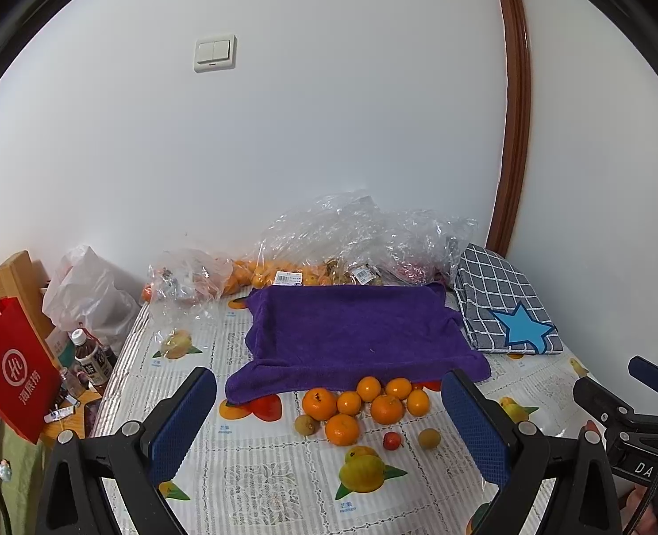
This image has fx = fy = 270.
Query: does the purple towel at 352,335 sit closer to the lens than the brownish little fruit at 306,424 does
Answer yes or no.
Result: No.
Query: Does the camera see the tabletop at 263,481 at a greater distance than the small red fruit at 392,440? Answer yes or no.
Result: No.
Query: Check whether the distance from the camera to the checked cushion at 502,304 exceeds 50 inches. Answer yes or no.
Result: No.
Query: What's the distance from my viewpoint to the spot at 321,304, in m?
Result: Roughly 0.51 meters from the viewpoint.
